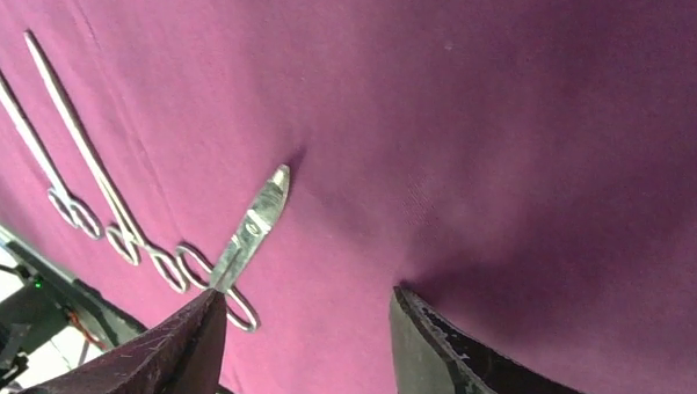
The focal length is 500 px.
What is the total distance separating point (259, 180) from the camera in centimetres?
15.8

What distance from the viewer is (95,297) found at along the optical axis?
0.438 metres

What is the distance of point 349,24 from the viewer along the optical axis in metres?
0.104

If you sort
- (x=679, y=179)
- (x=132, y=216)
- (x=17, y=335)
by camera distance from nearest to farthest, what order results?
(x=679, y=179) < (x=132, y=216) < (x=17, y=335)

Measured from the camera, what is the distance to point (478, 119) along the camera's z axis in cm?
9.8

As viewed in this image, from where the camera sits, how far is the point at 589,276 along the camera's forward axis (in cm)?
10.3

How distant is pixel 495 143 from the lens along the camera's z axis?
0.326ft

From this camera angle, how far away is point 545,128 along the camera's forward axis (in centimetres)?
9.1

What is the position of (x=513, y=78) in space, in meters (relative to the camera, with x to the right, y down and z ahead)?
(0.028, -0.021, 0.090)

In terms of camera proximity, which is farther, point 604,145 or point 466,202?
point 466,202

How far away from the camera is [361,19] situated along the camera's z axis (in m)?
0.101

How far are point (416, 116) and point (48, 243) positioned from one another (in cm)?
43.0

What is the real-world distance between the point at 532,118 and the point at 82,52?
6.40 inches

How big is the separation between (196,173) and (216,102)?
4.2cm

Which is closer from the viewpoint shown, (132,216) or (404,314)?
(404,314)

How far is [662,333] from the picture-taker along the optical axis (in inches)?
3.95

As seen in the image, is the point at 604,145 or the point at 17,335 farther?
the point at 17,335

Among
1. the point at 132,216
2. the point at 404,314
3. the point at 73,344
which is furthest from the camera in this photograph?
the point at 73,344

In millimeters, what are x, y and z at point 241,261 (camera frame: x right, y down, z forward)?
(-43, 26, 197)

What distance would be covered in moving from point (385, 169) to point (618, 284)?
2.15 inches

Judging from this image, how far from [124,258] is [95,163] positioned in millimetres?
92

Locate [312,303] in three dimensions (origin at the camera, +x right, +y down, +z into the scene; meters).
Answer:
(-0.014, 0.039, 0.183)
